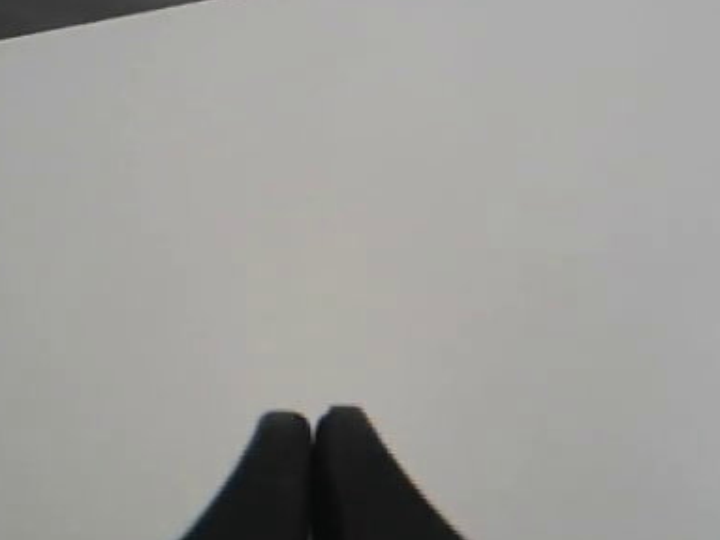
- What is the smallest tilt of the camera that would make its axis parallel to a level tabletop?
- 50 degrees.
